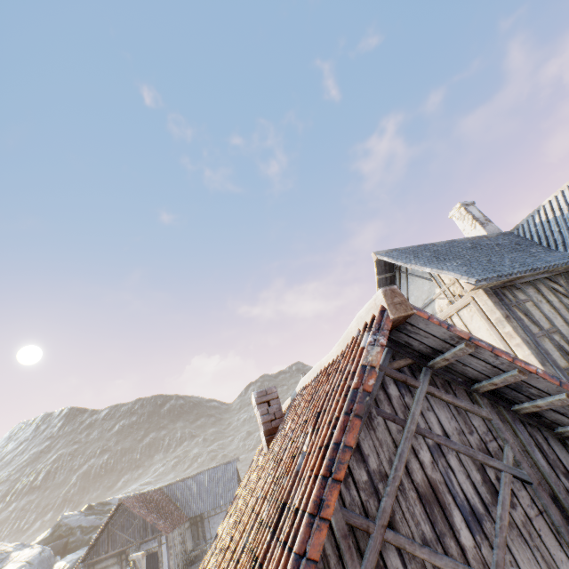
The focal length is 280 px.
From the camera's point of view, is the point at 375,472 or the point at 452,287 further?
the point at 452,287

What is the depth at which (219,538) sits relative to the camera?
6129 mm

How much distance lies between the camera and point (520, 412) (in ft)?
9.88

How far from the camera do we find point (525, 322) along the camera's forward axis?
7.17 meters

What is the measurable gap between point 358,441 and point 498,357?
152cm

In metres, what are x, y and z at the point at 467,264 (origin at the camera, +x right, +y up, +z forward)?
(5.47, 0.60, 8.52)

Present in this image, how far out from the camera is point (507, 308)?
731cm

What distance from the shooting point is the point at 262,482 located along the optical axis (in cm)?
427

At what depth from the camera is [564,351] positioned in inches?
270

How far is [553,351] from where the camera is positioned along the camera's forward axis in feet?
22.4

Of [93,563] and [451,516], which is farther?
[93,563]

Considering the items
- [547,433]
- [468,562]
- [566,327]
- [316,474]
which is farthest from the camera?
[566,327]

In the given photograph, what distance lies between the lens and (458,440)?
2.81 m

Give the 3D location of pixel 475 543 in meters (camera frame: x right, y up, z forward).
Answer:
(1.59, -2.15, 2.37)

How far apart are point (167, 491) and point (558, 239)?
112ft

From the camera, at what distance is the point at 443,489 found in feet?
8.35

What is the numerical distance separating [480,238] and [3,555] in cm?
4633

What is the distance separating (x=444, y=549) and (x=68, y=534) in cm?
4774

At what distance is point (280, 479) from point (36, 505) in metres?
118

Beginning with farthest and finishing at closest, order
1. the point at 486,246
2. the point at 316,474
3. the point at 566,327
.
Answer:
1. the point at 486,246
2. the point at 566,327
3. the point at 316,474

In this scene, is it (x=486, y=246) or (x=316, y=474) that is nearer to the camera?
(x=316, y=474)

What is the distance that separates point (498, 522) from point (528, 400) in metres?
1.17

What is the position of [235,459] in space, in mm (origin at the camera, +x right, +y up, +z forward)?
(-4970, -17597, 28656)
